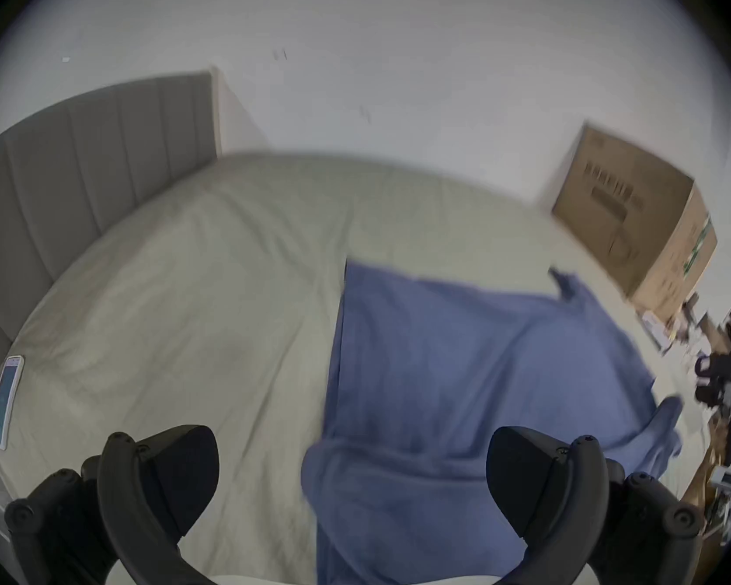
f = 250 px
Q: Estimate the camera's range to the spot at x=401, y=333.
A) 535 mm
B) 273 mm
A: B) 273 mm
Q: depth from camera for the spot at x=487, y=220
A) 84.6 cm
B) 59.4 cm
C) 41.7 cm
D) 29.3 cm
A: B) 59.4 cm
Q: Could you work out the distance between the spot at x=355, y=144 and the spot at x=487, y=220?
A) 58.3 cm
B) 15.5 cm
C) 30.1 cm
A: A) 58.3 cm
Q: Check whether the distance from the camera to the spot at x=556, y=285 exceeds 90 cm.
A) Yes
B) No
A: B) No
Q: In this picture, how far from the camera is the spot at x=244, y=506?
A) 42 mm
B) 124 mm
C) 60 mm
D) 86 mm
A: B) 124 mm
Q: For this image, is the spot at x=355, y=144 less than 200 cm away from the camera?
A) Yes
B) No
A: A) Yes
